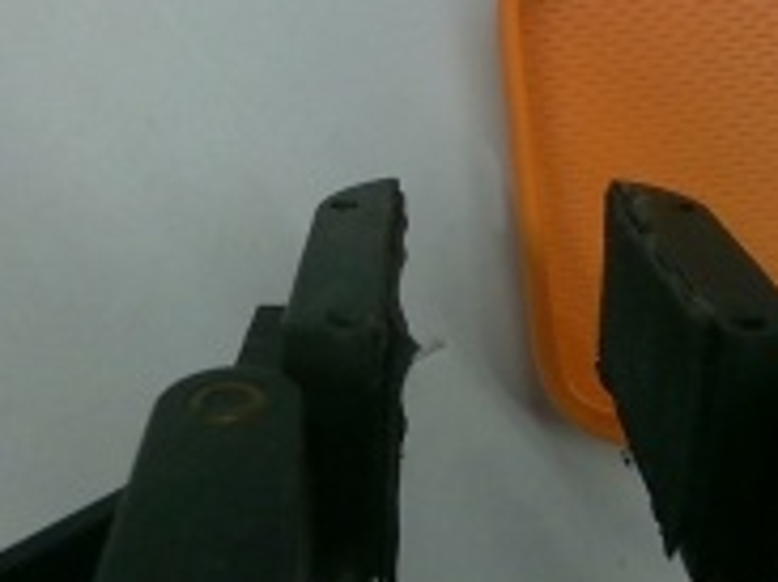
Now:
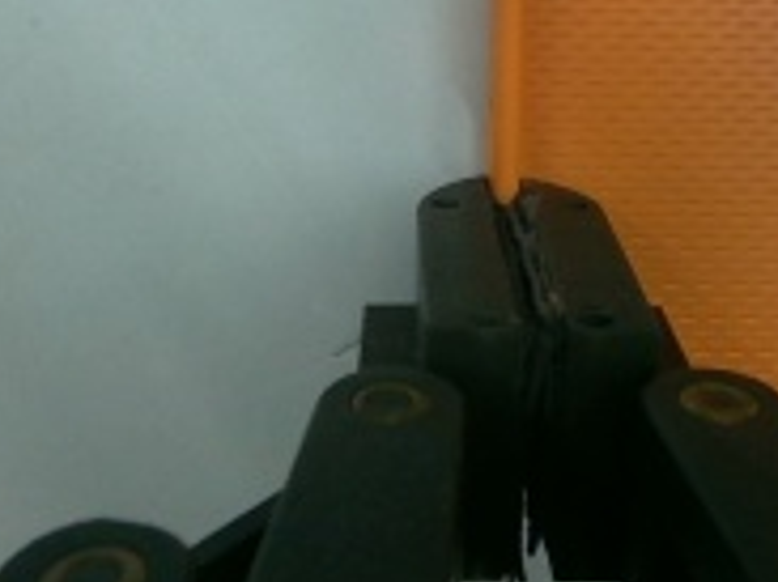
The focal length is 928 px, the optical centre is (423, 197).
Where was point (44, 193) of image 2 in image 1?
[167, 260]
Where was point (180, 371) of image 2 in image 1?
hidden
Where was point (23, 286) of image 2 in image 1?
[155, 337]
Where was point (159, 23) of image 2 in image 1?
[245, 117]
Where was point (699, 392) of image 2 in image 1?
on the gripper
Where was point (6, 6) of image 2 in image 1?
[127, 117]
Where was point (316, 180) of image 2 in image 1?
hidden
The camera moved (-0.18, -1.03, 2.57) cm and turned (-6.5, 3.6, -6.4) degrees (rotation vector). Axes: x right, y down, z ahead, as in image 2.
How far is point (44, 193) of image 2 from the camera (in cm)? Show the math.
Same point in image 1: (167, 260)
Lens distortion: small
Corrected for the turn = (167, 260) rotated by (6.5, -3.6, 6.4) degrees = (103, 122)
Parallax in y = 122 − 193 = -71 px
Pixels from centre = 122 − 197 = -75 px
Depth = (focal length × move down − pixels from centre × move ahead) ÷ parallax = (928 × (-1.03) − (-75) × 2.57) ÷ (-71) = (-955.84 − (-192.75)) ÷ (-71) = -763.09 ÷ (-71) = 10.7 cm
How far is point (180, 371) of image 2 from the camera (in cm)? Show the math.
Same point in image 1: hidden, so can't triangulate
Depth ≈ 11.2 cm
